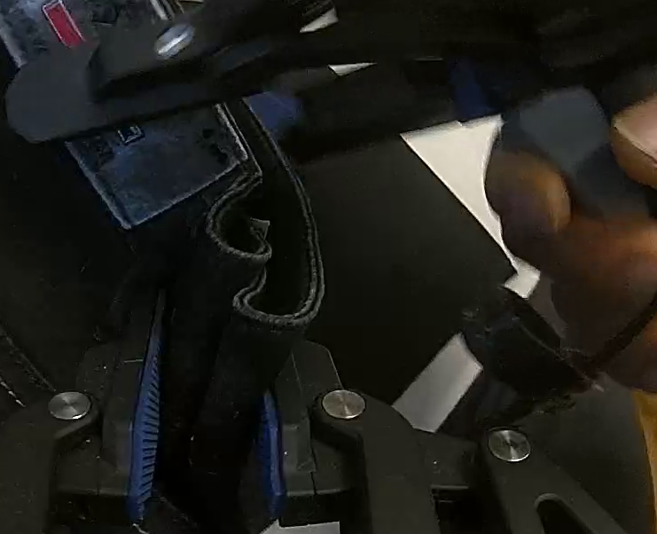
Query: What is the depth value of point (342, 298) (m)?
Result: 0.295 m
Query: What's the range from the camera to point (474, 281) (m)?
Result: 0.355 m
Query: which of point (292, 491) and point (390, 174) does the camera see from farther away
Result: point (390, 174)
Query: What distance is there between point (342, 298) and point (474, 281) (m)?
Result: 0.108 m
Query: How far away does point (427, 328) sit from the point where this was shot (m)?
Result: 0.318 m
Query: Tell me the distance between the camera and point (433, 383). Measure in m.
Result: 0.303 m
